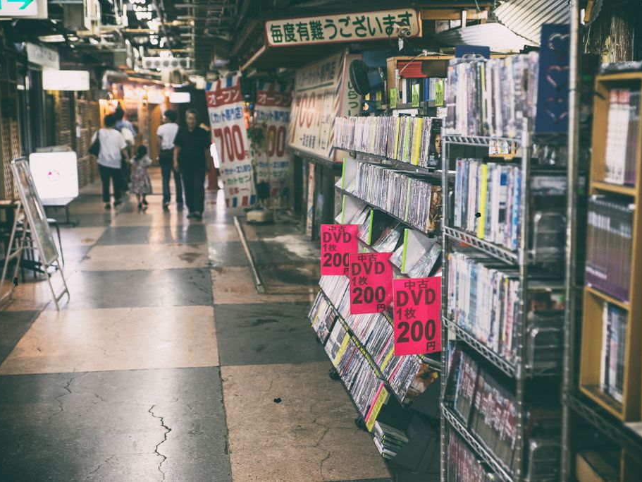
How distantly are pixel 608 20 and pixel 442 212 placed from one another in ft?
8.90

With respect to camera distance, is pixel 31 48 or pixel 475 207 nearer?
pixel 475 207

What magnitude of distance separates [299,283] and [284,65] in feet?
15.1

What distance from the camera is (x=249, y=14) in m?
12.3

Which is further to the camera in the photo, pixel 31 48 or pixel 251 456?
pixel 31 48

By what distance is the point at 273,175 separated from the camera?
13.8 meters

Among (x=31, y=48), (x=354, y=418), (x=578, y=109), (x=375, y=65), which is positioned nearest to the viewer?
(x=578, y=109)

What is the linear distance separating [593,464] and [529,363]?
17.6 inches

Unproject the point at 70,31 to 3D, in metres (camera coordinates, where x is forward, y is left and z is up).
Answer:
(14.09, 4.72, 3.95)

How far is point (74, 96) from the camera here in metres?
22.4

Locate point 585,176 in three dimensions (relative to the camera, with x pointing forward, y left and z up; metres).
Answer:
(2.86, -1.02, 0.25)

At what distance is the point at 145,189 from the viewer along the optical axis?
1648 cm

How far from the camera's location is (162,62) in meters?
25.2

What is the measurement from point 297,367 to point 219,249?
5630 millimetres

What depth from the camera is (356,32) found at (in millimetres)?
8418

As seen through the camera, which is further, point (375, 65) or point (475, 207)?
point (375, 65)

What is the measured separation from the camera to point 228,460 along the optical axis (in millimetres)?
4659

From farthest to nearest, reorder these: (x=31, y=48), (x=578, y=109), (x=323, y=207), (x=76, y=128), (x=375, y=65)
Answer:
(x=76, y=128), (x=31, y=48), (x=323, y=207), (x=375, y=65), (x=578, y=109)

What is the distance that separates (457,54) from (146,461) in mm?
3049

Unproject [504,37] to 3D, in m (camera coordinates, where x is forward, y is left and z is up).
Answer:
(8.39, -2.08, 2.30)

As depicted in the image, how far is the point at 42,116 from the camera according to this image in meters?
17.8

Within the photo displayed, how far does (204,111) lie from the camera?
26.7 m

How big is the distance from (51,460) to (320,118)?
269 inches
